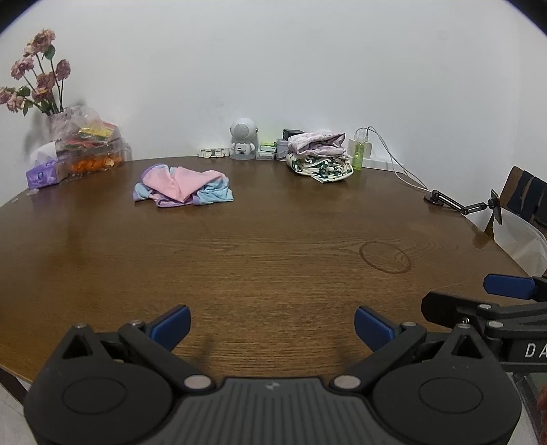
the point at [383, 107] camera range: 0.743 m
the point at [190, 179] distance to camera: 0.448 m
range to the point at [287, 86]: 0.713 m
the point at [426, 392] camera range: 0.049 m
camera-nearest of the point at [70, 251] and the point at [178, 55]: The point at [70, 251]
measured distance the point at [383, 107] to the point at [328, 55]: 0.265 m
